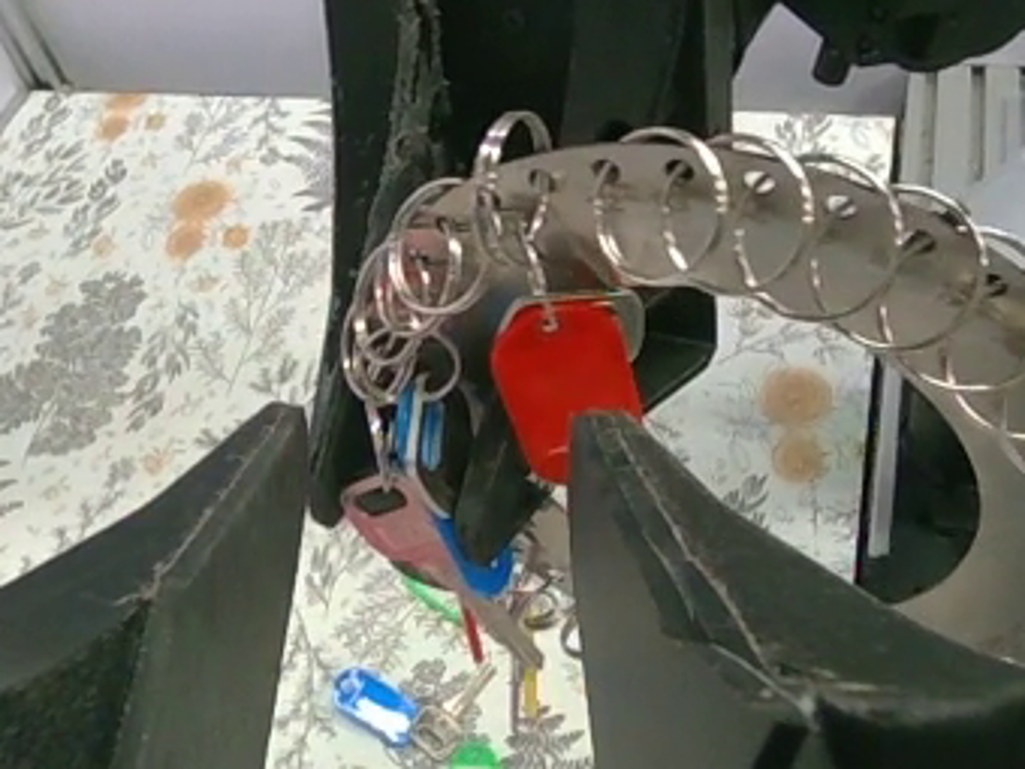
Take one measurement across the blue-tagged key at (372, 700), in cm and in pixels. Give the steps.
Actual size: about 4.5 cm
Opposite edges: (338, 677), (412, 729)
Size in the image = sqrt((412 - 338)^2 + (729 - 677)^2) = 90 px
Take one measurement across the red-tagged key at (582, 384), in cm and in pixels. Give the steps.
Actual size: about 2.1 cm
Opposite edges: (505, 403), (631, 373)
Size in the image = sqrt((631 - 505)^2 + (403 - 373)^2) = 130 px
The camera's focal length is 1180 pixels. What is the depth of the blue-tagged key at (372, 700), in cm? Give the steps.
Depth = focal length * actual size / size in the image = 1180 * 4.5 / 90 = 59.0 cm
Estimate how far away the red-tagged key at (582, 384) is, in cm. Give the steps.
Depth = focal length * actual size / size in the image = 1180 * 2.1 / 130 = 19.1 cm
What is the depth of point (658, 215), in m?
0.165
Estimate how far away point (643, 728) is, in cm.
9.0
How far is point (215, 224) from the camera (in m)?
0.843
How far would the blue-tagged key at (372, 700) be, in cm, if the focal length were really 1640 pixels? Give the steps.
Depth = focal length * actual size / size in the image = 1640 * 4.5 / 90 = 82.0 cm
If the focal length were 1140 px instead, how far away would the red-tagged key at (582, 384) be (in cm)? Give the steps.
Depth = focal length * actual size / size in the image = 1140 * 2.1 / 130 = 18.4 cm
